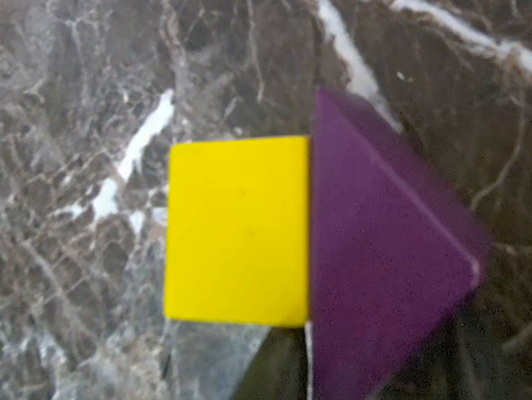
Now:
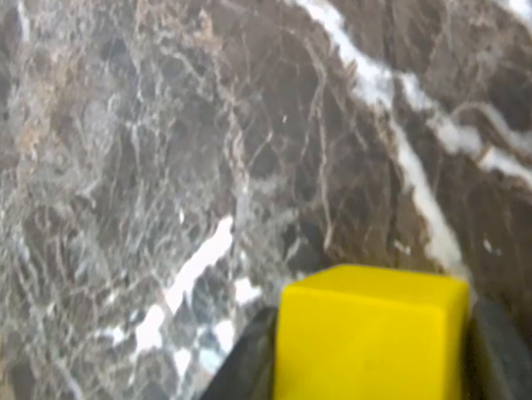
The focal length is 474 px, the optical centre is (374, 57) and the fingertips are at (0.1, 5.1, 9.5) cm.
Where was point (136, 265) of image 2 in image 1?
[87, 146]
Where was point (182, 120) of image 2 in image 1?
[118, 11]
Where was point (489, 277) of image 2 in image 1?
[402, 102]
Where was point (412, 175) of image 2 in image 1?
[332, 25]
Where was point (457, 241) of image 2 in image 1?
[374, 76]
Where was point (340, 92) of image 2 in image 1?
out of view
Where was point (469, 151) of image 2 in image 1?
out of view
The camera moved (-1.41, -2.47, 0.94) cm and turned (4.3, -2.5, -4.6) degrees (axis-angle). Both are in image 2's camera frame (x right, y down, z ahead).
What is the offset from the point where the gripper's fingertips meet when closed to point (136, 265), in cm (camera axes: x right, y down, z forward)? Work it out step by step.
Same point in image 1: (87, 146)
Lens distortion: small, but non-square pixels can throw off triangulation
Depth: about 12.9 cm
Right of the camera: about -6.5 cm
Down from the camera: about 5.3 cm
From the fingertips = (right, down, depth) - fingertips = (-6.5, 5.3, 12.9) - (0.1, 5.1, 9.5) = (-6.6, 0.2, 3.4) cm
Is that point where the fingertips would close? no
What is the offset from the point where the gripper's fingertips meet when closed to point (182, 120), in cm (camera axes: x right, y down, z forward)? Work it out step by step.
Same point in image 1: (118, 11)
Lens distortion: small, but non-square pixels can throw off triangulation
Depth: about 13.5 cm
Right of the camera = (x - centre x) * depth / focal length = (182 - 374) * 13.5 / 474 = -5.5 cm
Down from the camera = (y - centre y) * depth / focal length = (120 - 57) * 13.5 / 474 = 1.8 cm
From the fingertips = (right, down, depth) - fingertips = (-5.5, 1.8, 13.5) - (0.1, 5.1, 9.5) = (-5.6, -3.3, 4.0) cm
Is that point where the fingertips would close? no
